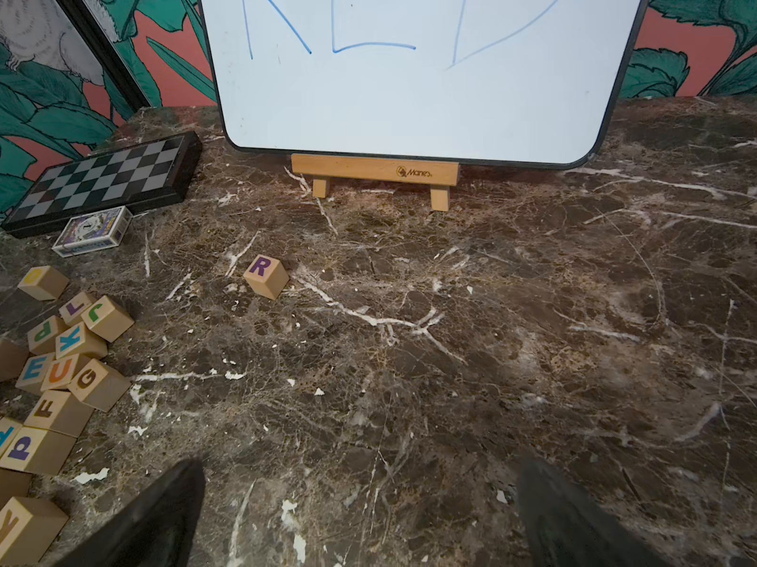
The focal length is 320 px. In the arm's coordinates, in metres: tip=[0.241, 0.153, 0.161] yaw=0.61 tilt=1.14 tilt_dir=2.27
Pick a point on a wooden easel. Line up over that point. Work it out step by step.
Wooden easel: at (438, 174)
Spot straight below the gripper: (401, 521)
Error right in the image ~ 0.064 m
Error up in the image ~ 0.271 m
Image right, in the arm's axes = (cos(yaw), sin(yaw)) = (cos(0.61), sin(0.61)) = (0.820, 0.573)
Image up, in the arm's axes = (-sin(yaw), cos(yaw)) = (-0.573, 0.820)
Move = error right * image right + error up * image up = 0.064 * (0.820, 0.573) + 0.271 * (-0.573, 0.820) = (-0.103, 0.259) m
New position = tip + move = (0.241, 0.153) + (-0.103, 0.259) = (0.138, 0.412) m
Distance to move = sqrt((-0.103)**2 + 0.259**2) = 0.279 m
Lined up before moving (within 0.02 m)? 0.279 >= 0.02, so no
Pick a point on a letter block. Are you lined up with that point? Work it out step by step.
Letter block: at (268, 276)
Spot straight below the gripper: (401, 521)
Error right in the image ~ -0.116 m
Error up in the image ~ 0.191 m
Image right, in the arm's axes = (cos(yaw), sin(yaw)) = (cos(0.61), sin(0.61)) = (0.820, 0.573)
Image up, in the arm's axes = (-sin(yaw), cos(yaw)) = (-0.573, 0.820)
Move = error right * image right + error up * image up = -0.116 * (0.820, 0.573) + 0.191 * (-0.573, 0.820) = (-0.205, 0.090) m
New position = tip + move = (0.241, 0.153) + (-0.205, 0.090) = (0.036, 0.243) m
Distance to move = sqrt((-0.205)**2 + 0.090**2) = 0.224 m
Lined up (within 0.02 m)? 0.224 >= 0.02, so no
